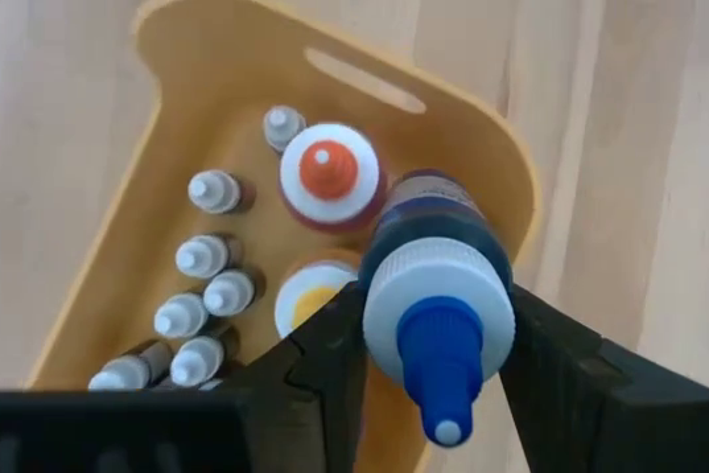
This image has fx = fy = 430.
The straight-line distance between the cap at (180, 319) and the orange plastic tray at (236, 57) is ten centimetres.
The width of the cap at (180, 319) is two centimetres.
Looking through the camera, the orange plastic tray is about sixteen centimetres away.
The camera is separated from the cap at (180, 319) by seventeen centimetres.
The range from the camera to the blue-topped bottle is eight centimetres.
